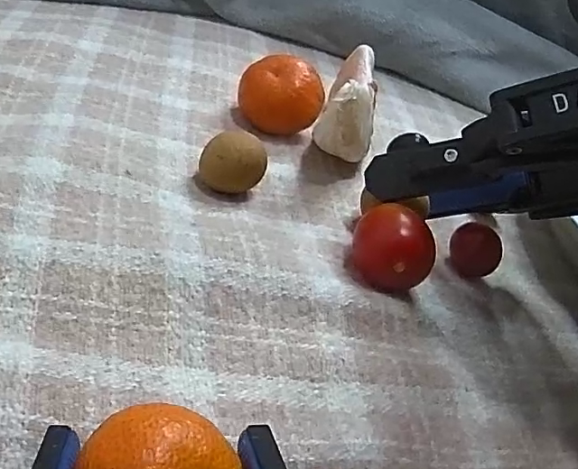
real distance the spot at (377,298) to the spot at (178,17) (metres)	0.24
greater camera distance (the spot at (144,361), the spot at (236,6))	spot at (236,6)
camera-to-spot at (178,17) distance (metres)	0.34
depth to the spot at (433,57) (metres)	0.40
distance from camera to the spot at (377,298) (metres)	0.20
the spot at (108,59) distance from lens (metres)	0.26
the spot at (143,127) camera range (metres)	0.23
